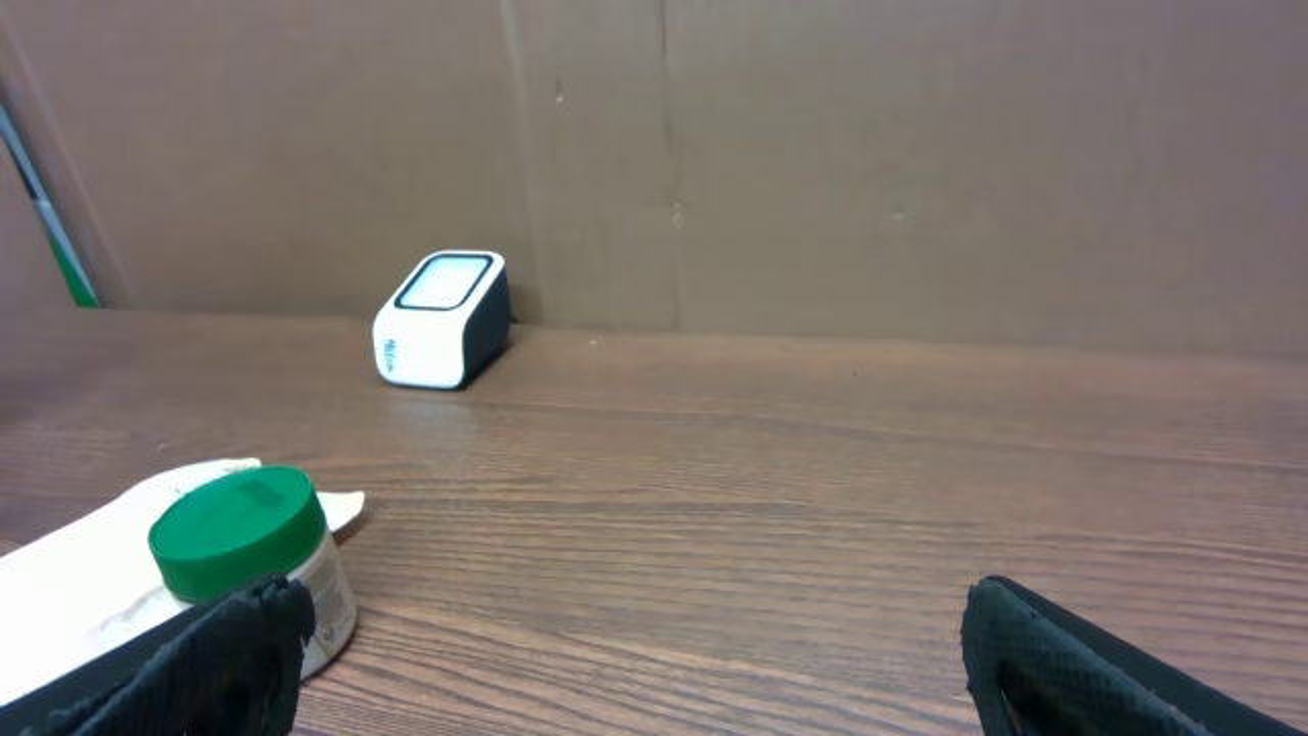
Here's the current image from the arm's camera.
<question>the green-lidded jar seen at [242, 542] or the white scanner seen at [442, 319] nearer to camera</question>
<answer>green-lidded jar</answer>
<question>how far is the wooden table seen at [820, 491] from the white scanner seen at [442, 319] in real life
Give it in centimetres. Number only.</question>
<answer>33.5</answer>
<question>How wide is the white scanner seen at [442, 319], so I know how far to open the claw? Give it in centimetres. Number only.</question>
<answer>12.1</answer>
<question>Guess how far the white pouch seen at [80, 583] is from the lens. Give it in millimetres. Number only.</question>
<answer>330</answer>
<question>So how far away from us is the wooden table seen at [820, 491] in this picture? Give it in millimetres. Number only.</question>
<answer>412</answer>
